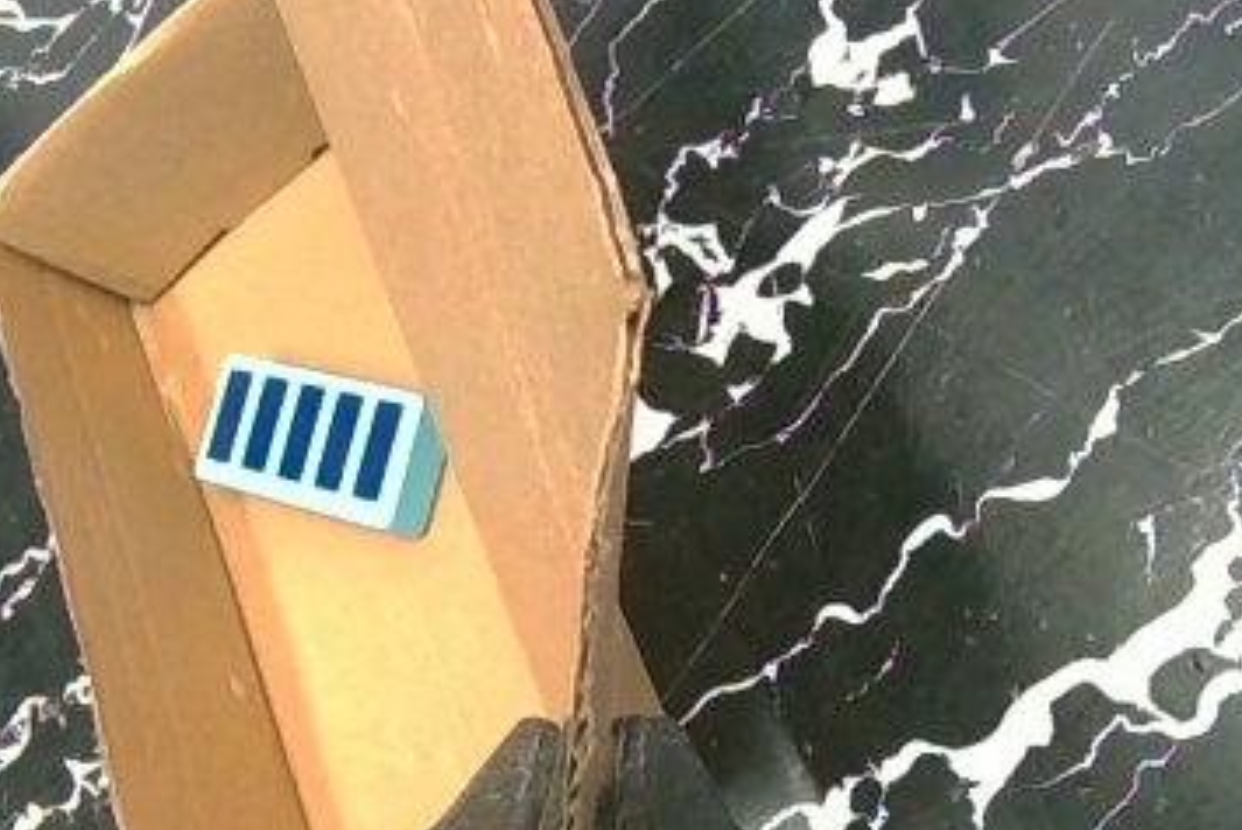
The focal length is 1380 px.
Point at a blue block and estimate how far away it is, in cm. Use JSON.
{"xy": [309, 439], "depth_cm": 29.3}
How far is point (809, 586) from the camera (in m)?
0.257
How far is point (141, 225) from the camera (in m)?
0.316
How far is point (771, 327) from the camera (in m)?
0.268
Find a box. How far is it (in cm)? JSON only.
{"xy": [428, 148], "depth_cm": 18.4}
